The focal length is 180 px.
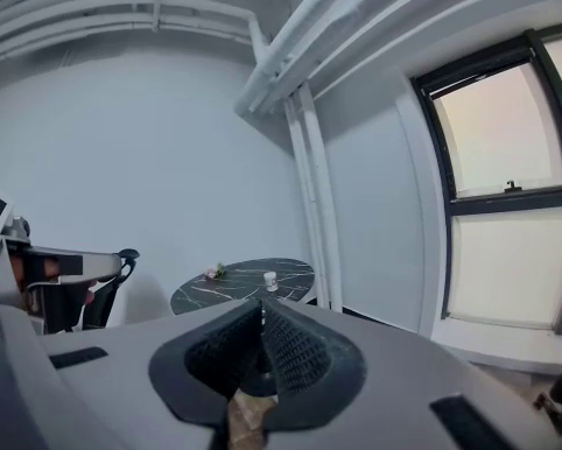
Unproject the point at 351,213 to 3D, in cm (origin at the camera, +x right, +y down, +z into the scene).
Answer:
(56.1, -8.3, 136.7)

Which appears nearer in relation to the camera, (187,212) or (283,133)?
(187,212)

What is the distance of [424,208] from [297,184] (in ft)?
3.776

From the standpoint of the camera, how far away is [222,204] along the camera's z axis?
1.358 meters

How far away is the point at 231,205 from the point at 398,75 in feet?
5.028

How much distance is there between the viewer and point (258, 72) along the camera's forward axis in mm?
997

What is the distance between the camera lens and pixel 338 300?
1.403 meters

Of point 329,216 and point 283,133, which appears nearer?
point 329,216

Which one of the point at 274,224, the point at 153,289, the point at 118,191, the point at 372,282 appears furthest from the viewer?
the point at 274,224

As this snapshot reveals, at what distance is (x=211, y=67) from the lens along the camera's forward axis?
1.264 metres

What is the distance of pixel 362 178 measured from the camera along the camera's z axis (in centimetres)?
122.9

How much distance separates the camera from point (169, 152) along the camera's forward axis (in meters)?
1.119

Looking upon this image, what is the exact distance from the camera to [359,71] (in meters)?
0.979

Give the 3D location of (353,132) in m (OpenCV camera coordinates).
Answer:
(0.558, -0.679, 1.181)

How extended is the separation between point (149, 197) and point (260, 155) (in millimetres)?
1016

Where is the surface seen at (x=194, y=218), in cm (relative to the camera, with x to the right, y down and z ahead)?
(-65.6, -4.2, 123.6)

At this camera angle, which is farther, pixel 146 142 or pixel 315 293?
pixel 315 293

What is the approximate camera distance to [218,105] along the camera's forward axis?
1322 mm

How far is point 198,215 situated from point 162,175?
41.0cm

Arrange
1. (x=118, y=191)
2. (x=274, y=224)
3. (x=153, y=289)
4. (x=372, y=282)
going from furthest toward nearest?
(x=274, y=224) > (x=372, y=282) > (x=153, y=289) > (x=118, y=191)

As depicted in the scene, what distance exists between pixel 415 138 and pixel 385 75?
0.476 metres

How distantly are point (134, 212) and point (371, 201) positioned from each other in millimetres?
1693

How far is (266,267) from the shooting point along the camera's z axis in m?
1.204
